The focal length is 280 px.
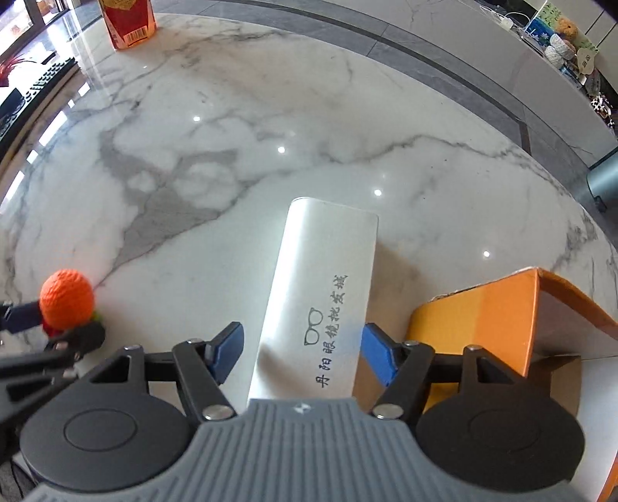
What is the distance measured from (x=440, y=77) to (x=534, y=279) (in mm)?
1206

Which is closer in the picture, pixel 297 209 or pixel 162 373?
pixel 162 373

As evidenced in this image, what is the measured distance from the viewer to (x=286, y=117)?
0.234 m

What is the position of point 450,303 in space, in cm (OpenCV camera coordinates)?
(8.4, 2.5, 15.1)

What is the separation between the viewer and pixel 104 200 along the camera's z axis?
7.54 inches

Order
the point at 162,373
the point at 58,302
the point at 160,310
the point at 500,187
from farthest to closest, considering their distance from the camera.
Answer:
the point at 500,187 → the point at 160,310 → the point at 58,302 → the point at 162,373

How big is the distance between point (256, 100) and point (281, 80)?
40 mm

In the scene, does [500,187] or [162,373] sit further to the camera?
[500,187]

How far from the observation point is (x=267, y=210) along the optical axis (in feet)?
0.676

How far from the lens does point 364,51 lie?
885 millimetres

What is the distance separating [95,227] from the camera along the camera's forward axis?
7.27 inches

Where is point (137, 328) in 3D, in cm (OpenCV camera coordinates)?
(-11.4, 4.6, 17.1)

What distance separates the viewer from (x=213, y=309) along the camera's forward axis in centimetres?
18.2

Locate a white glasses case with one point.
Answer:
(320,301)

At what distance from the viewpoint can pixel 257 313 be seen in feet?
0.607

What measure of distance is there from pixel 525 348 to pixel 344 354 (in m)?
0.098

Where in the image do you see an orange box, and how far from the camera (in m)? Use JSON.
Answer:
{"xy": [513, 320], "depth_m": 0.093}

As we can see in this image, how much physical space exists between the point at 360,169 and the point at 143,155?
18.3 centimetres

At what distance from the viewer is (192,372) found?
0.242 feet
